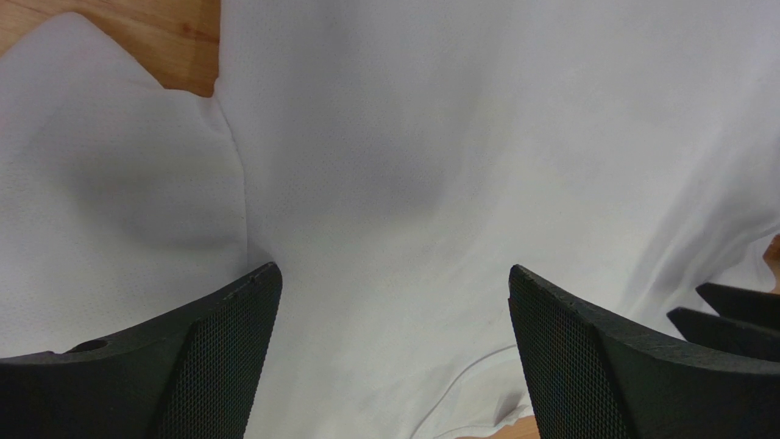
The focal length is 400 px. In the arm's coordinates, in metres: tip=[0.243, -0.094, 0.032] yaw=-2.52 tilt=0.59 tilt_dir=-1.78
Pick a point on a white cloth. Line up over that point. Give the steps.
White cloth: pixel (431, 142)
Going straight down, the gripper lands at: (366, 240)
Gap right in the picture: about 0.029 m
Gap up in the picture: about 0.041 m
Picture right, in the arm's axes = (cos(yaw), sin(yaw)) = (cos(-2.52), sin(-2.52)) = (-0.813, -0.582)
Picture up, in the arm's axes = (-sin(yaw), cos(yaw)) = (0.582, -0.813)
Move = gap right * picture right + gap up * picture up = 0.029 * (-0.813, -0.582) + 0.041 * (0.582, -0.813) = (0.000, -0.050) m
New position = tip + move = (0.243, -0.094) + (0.000, -0.050) = (0.243, -0.144) m
Distance to move = sqrt(0.000^2 + (-0.050)^2) = 0.050 m
Lined up before moving (within 0.02 m)? 0.050 >= 0.02, so no
